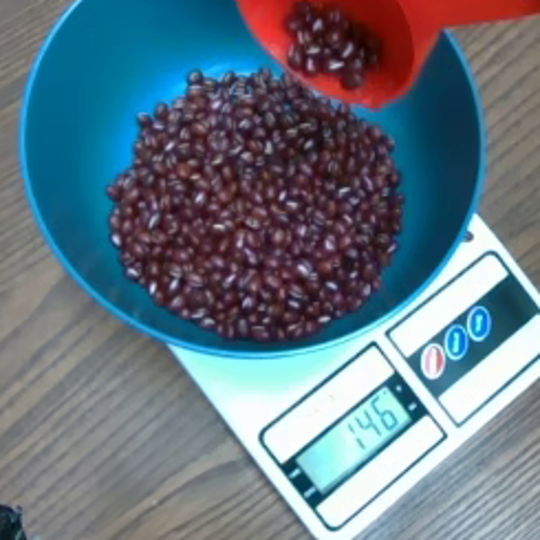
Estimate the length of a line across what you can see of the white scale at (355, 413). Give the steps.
Physical span ≈ 15.1 cm
Edge pixels: (249, 453), (509, 257)
Apparent span = √((509 - 249)² + (453 - 257)²) = 326 px
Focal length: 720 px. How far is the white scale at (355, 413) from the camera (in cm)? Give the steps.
Distance = focal length · physical span / apparent span = 720 · 15.1 / 326 = 33.3 cm
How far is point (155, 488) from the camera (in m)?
0.323
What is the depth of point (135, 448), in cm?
32.6
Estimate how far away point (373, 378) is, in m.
0.326
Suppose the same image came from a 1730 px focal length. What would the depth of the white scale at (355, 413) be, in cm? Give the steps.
Distance = focal length · physical span / apparent span = 1730 · 15.1 / 326 = 80.1 cm
